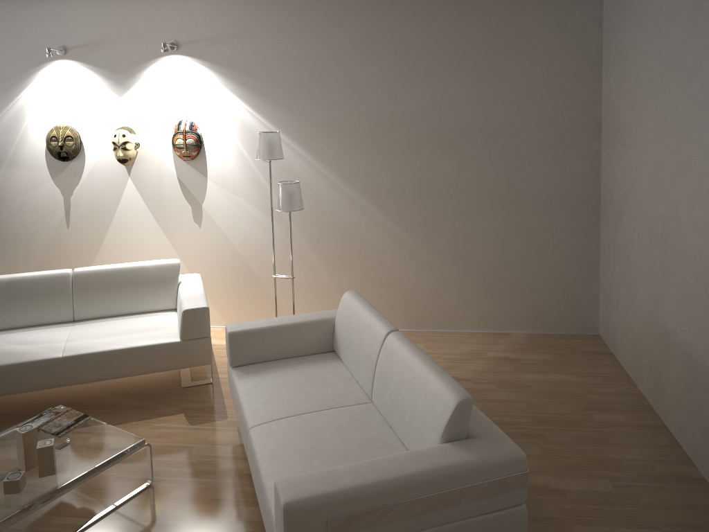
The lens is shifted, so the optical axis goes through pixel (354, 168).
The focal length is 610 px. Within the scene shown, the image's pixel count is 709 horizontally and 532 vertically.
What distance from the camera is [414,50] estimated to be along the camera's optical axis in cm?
471

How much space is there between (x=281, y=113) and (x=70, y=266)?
2305mm

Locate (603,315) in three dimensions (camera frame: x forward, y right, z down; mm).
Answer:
(4630, 1901, 1119)

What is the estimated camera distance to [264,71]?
487 centimetres

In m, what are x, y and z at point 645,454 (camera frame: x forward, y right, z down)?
(3.13, 1.50, 1.47)

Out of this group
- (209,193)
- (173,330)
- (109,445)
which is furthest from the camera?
(209,193)

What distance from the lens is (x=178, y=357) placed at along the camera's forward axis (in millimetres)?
3860

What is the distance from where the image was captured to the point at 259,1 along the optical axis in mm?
4815

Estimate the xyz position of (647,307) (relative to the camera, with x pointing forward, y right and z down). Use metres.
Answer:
(3.68, 1.77, 0.84)

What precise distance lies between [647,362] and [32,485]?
335 cm

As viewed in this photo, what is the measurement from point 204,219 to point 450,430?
10.7ft

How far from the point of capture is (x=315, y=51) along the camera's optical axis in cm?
480

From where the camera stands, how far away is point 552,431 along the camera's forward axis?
11.0 feet

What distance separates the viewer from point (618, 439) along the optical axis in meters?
3.27

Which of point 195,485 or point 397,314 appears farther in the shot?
point 397,314

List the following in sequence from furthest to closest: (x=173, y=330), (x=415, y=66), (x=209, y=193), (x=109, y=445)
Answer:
1. (x=209, y=193)
2. (x=415, y=66)
3. (x=173, y=330)
4. (x=109, y=445)

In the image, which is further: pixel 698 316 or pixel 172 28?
pixel 172 28

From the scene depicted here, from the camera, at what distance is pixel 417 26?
184 inches

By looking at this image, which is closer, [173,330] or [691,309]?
[691,309]

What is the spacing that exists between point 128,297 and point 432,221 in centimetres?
234

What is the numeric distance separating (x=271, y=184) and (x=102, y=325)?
148 centimetres

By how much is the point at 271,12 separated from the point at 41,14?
1.96m

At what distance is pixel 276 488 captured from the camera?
2017 millimetres
